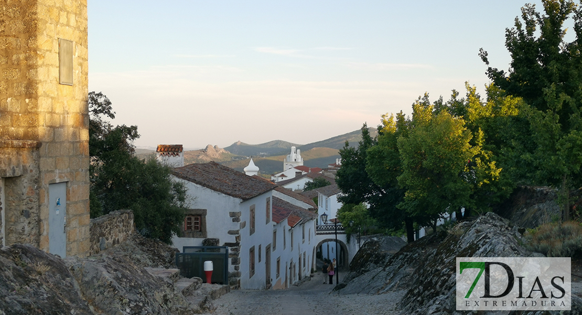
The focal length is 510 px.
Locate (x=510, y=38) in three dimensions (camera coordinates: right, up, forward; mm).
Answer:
(7880, 4273, 18391)

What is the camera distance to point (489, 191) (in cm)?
2330

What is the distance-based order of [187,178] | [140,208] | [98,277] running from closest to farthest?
[98,277]
[140,208]
[187,178]

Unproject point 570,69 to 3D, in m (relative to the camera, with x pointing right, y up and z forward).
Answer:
(9.30, 2.94, 17.06)

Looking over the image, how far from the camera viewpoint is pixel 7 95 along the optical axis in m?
10.2

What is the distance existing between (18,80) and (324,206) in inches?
2293

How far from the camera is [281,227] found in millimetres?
33781

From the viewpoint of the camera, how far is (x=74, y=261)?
24.9 feet

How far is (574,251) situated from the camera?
34.7ft

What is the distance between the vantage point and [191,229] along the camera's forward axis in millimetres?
24234

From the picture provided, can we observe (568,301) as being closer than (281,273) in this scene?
Yes

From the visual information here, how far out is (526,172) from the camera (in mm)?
16406

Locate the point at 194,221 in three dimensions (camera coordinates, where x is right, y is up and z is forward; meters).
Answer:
(-4.58, -3.04, 24.28)

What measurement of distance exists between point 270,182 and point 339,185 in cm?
450

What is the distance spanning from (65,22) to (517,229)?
1166 cm

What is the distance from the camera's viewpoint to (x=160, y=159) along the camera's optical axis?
27.3 metres

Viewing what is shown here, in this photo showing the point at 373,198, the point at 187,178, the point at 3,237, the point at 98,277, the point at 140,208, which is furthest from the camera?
the point at 373,198

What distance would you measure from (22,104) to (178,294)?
4.90m

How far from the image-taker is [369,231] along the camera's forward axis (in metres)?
50.4

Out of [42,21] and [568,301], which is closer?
[568,301]

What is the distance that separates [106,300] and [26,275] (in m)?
1.60

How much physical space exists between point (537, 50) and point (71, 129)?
15.3 metres

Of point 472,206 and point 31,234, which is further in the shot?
point 472,206
